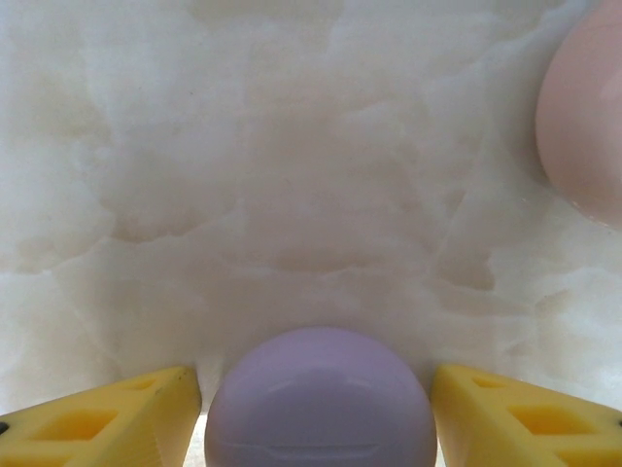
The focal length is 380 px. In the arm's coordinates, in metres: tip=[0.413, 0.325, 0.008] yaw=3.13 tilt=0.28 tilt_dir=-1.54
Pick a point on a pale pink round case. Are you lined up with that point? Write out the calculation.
Pale pink round case: at (587, 117)
Going straight down, the gripper lands at: (313, 382)
Offset right in the picture ≈ 0.048 m
Offset up in the picture ≈ 0.060 m
Picture right, in the arm's axes = (cos(yaw), sin(yaw)) = (cos(3.13), sin(3.13)) = (-1.000, 0.012)
Picture up, in the arm's axes = (-sin(yaw), cos(yaw)) = (-0.012, -1.000)
Move = offset right * picture right + offset up * picture up = 0.048 * (-1.000, 0.012) + 0.060 * (-0.012, -1.000) = (-0.049, -0.059) m
New position = tip + move = (0.413, 0.325) + (-0.049, -0.059) = (0.364, 0.266) m
Length of the move = sqrt((-0.049)^2 + (-0.059)^2) = 0.077 m
Lined up (within 0.02 m)? 0.077 >= 0.02, so no
